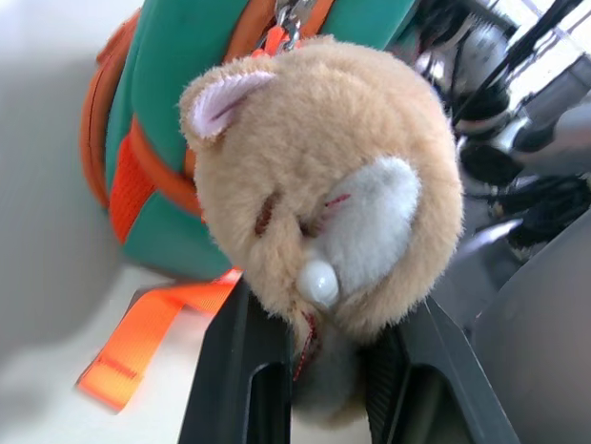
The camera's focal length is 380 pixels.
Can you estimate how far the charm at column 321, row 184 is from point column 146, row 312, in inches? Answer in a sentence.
The vector from point column 146, row 312 to the charm at column 321, row 184 has a length of 7.9 in.
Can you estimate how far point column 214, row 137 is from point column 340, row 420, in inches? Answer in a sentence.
The vector from point column 340, row 420 to point column 214, row 137 has a length of 2.4 in.
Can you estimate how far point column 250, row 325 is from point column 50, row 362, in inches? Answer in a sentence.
The vector from point column 50, row 362 to point column 250, row 325 has a length of 7.3 in.
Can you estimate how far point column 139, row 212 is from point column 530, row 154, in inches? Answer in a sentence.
The vector from point column 530, row 154 to point column 139, row 212 has a length of 15.2 in.
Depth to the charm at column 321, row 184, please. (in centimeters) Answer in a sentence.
Along the camera's viewing axis, the charm at column 321, row 184 is 6.5 cm out.
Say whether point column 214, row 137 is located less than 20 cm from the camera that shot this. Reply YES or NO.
YES
